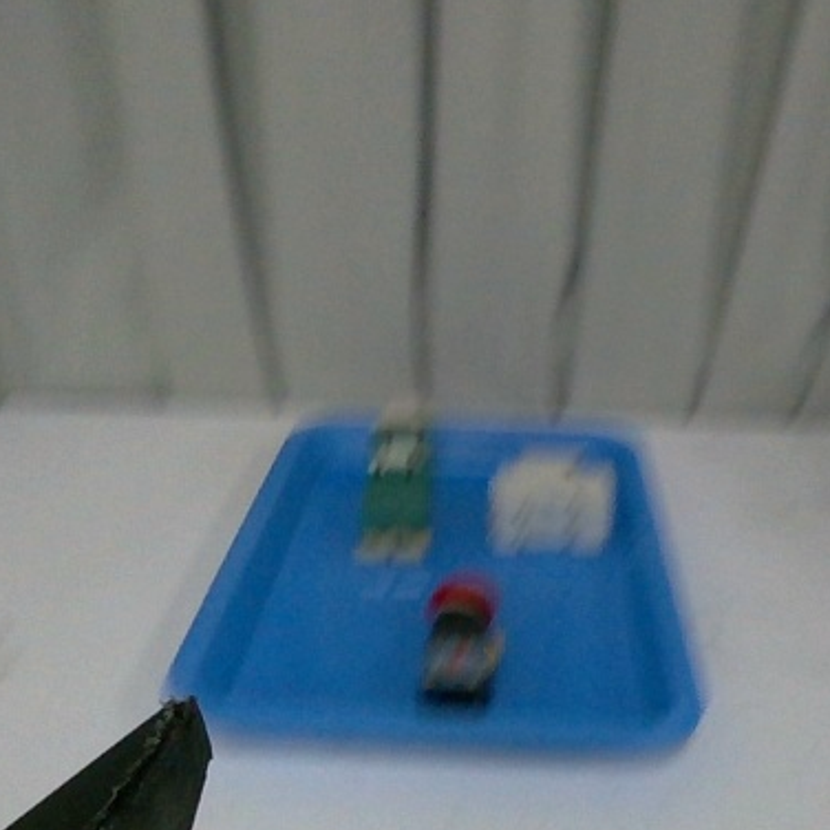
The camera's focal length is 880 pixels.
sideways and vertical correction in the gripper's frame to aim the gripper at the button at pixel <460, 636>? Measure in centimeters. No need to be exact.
left 1cm; down 21cm
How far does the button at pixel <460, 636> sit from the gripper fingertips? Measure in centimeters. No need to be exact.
approx. 36cm
